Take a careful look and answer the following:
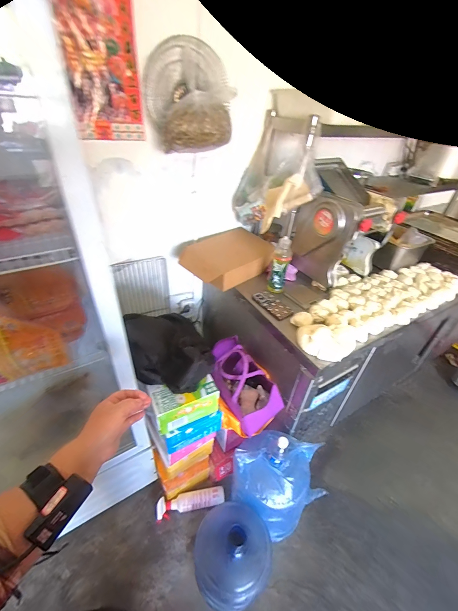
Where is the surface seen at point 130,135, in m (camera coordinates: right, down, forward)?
(-0.353, -0.608, 0.971)

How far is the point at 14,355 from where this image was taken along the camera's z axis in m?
0.663

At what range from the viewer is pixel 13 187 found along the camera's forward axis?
67.0 cm

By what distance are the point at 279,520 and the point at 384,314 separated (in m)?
0.841

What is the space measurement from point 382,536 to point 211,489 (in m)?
0.788

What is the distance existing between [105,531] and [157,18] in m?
1.863

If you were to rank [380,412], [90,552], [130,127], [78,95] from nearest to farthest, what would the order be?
[78,95] < [130,127] < [90,552] < [380,412]

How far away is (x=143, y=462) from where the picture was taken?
106.2cm

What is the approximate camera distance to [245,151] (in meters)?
1.230

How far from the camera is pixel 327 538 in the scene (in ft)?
3.688

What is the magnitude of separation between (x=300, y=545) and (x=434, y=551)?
57.5 centimetres

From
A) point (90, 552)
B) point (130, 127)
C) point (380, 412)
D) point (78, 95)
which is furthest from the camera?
point (380, 412)

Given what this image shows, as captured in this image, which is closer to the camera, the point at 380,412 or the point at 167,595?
the point at 167,595

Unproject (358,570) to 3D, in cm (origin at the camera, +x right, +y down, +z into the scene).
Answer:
(49.6, 101.6, 104.1)

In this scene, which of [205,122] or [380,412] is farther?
[380,412]

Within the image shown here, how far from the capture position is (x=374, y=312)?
101.4 centimetres

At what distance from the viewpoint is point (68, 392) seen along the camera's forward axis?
44.57 inches

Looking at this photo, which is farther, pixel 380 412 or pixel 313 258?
pixel 380 412

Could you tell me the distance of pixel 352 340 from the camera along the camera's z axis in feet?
2.914

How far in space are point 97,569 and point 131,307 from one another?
3.398 ft

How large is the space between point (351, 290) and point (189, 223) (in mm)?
789

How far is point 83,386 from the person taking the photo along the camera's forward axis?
116.9 cm

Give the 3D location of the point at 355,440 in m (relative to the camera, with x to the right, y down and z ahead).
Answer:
(0.680, 0.723, 1.457)
